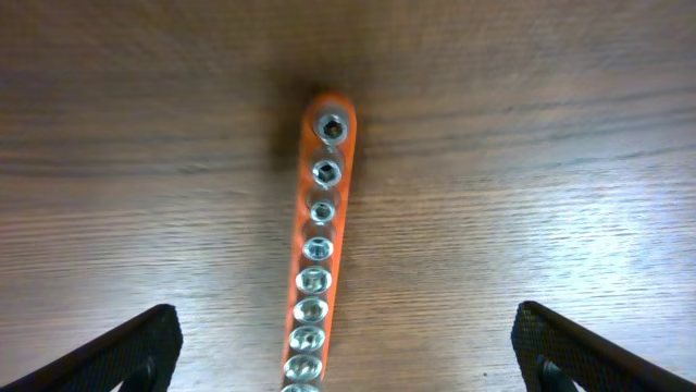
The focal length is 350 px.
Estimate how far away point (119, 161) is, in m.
0.12
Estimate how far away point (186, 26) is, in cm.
10.2
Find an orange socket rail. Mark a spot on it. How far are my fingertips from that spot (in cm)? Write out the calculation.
Where the fingertips would meet: at (345, 322), depth ≈ 9.5 cm
Orange socket rail: at (330, 121), depth ≈ 9.8 cm
Ahead = object depth - fingertip depth = 9.8 - 9.5 = 0.3 cm
Right of the fingertips ≈ -0.4 cm
Down from the fingertips ≈ -5.4 cm
Distance = √(ahead² + right² + down²) = √(0.3² + (-0.4)² + (-5.4)²) = 5.4 cm
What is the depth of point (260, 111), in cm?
11.2
